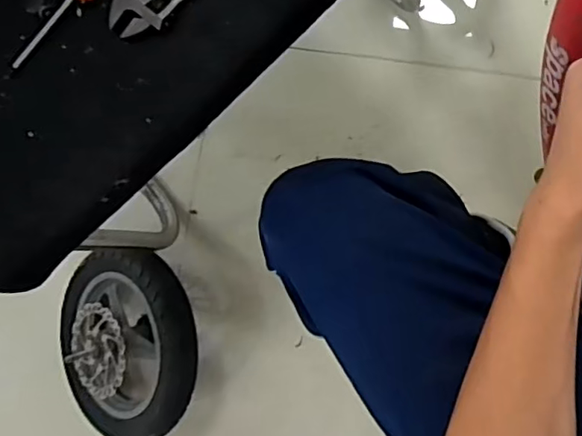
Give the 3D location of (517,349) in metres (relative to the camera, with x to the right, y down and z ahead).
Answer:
(0.130, 0.075, 0.310)

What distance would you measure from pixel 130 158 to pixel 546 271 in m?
0.363

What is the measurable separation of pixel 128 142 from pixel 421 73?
545mm

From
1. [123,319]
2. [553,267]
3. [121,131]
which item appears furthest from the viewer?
[123,319]

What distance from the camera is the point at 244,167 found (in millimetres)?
948

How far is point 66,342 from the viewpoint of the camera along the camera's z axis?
3.261ft

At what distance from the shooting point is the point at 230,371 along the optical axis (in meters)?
1.028

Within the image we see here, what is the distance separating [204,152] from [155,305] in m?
0.256

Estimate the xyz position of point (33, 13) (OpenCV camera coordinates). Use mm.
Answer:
(-220, -184, 523)

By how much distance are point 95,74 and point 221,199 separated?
0.479m

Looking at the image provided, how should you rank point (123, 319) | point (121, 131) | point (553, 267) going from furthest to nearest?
point (123, 319) → point (121, 131) → point (553, 267)

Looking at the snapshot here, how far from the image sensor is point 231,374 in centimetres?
102.9

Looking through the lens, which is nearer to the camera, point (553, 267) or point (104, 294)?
point (553, 267)

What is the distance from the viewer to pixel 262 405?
1.054 metres

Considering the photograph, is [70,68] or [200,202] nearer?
[70,68]

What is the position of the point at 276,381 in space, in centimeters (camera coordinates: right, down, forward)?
(-1.3, 28.3, 106.3)

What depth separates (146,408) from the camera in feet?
2.988

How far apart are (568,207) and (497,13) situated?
0.629 meters

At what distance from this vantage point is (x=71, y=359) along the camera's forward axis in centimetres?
95.3

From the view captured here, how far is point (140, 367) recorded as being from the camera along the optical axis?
3.412ft

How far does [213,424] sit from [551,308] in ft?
2.717

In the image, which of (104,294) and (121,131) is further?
(104,294)

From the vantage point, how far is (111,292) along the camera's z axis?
979 millimetres
